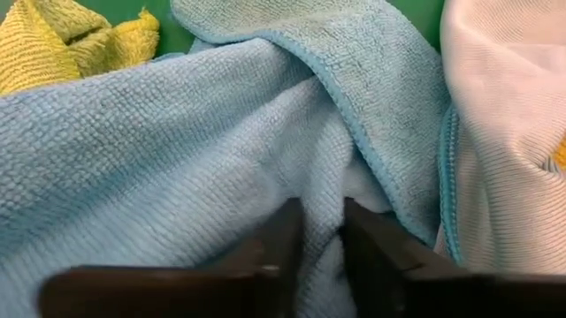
<question>Give an estimate of the distance between the blue towel seen at column 177, row 151 and the spot at pixel column 317, row 98.</question>
<answer>2.4 in</answer>
<question>Quick one: depth of the blue towel seen at column 177, row 151?</question>
<answer>3.9 in</answer>
<question>which one is more distant the spot at pixel column 317, row 98 or the spot at pixel column 41, row 226</question>
<answer>the spot at pixel column 317, row 98</answer>
